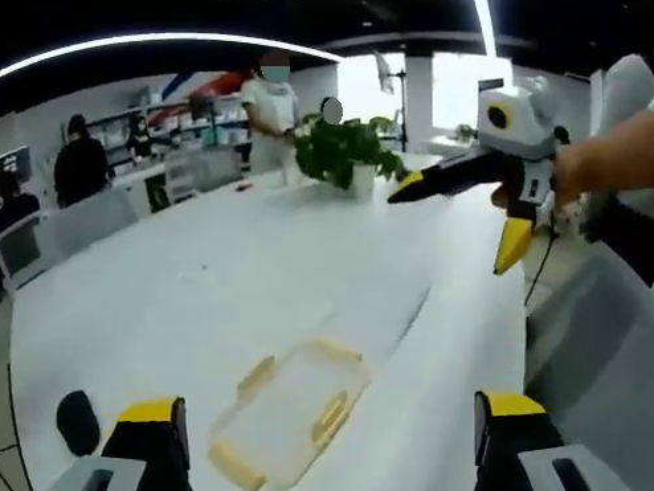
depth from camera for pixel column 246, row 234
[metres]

Roughly 0.689 m from the viewpoint.

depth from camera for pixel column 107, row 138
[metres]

Roughly 3.370 m from the viewpoint.

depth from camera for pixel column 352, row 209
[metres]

Roughly 0.814 m from the viewpoint.

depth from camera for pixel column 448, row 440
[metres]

Roughly 0.209 m from the viewpoint.

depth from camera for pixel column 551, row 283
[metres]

Roughly 1.660 m from the viewpoint.

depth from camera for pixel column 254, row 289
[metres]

Roughly 0.469 m from the viewpoint.

